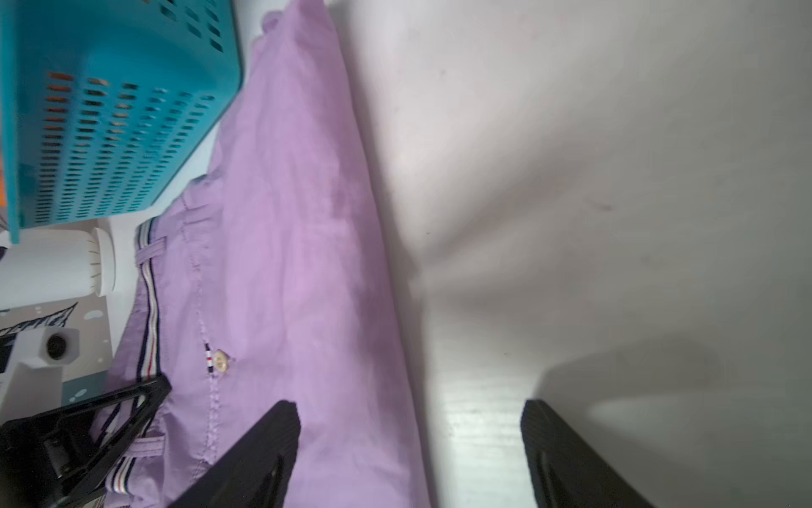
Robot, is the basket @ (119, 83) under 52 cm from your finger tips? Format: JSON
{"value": true}
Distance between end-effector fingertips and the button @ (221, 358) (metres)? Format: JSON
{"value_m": 0.17}
